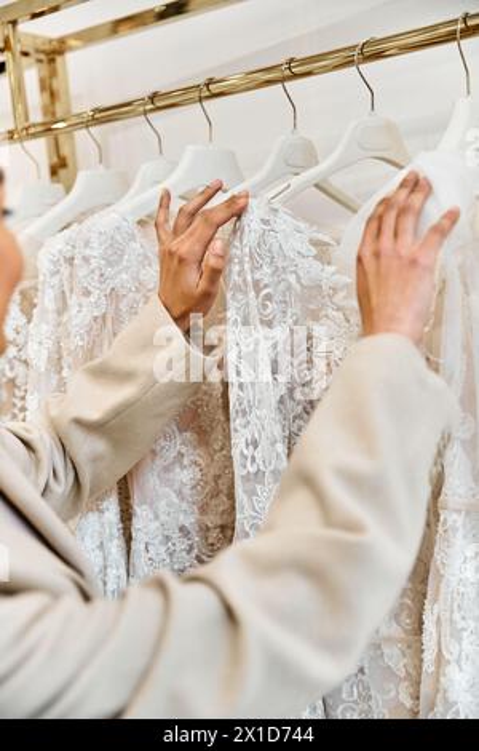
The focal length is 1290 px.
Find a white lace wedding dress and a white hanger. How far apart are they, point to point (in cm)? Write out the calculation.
White lace wedding dress: pixel (181, 456), depth ≈ 165.2 cm
White hanger: pixel (353, 149), depth ≈ 158.7 cm
Gap across the image ≈ 43.6 cm
Depth gap = 165.2 - 158.7 = 6.5 cm
Straight-line distance = sqrt(gap across the image^2 + depth gap^2) = sqrt(43.6^2 + 6.5^2) = 44.1 cm
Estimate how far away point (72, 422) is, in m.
1.592
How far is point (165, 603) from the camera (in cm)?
122.4
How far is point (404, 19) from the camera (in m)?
1.897
